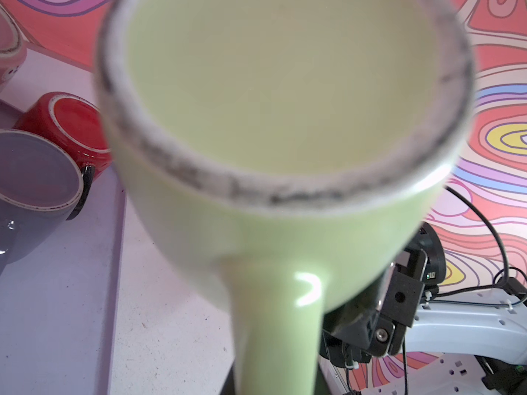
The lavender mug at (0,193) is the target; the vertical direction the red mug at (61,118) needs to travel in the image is down.
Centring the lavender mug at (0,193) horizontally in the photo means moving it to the right.
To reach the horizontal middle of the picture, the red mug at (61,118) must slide right.
